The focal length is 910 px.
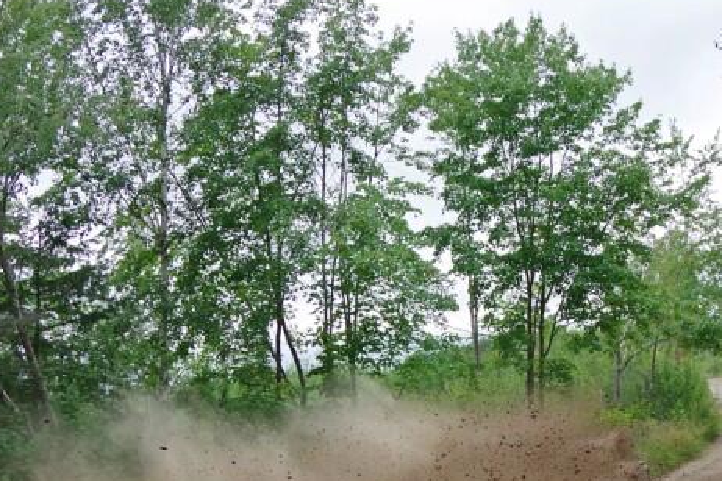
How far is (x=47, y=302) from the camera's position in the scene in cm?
2068

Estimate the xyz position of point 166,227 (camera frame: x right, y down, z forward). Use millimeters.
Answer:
(-4264, -298, 19759)

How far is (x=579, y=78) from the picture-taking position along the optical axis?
20936mm

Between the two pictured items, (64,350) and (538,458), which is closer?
(538,458)

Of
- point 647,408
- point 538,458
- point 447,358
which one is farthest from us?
point 647,408

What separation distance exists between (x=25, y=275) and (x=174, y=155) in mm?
4795

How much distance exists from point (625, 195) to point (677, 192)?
11.0ft

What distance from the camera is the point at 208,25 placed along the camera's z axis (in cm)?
2037

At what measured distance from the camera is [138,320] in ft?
64.1

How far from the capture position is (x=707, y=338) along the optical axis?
23.8 metres

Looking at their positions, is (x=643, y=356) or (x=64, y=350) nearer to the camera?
(x=64, y=350)

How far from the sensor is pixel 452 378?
19493 millimetres

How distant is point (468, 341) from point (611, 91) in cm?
662

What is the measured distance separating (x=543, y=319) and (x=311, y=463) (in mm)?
9266

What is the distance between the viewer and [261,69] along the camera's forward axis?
19.2 meters

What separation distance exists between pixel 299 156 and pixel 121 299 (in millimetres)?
5491

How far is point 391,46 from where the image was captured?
1947 cm

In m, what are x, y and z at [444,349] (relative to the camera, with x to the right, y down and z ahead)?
(1.71, 2.25, 18.93)

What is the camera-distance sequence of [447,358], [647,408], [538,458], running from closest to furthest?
[538,458] → [447,358] → [647,408]

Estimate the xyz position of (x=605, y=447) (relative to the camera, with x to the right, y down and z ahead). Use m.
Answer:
(3.70, 3.16, 14.10)

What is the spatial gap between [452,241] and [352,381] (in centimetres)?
421

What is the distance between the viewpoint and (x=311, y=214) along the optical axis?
1858 centimetres

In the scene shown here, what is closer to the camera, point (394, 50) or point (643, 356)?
point (394, 50)
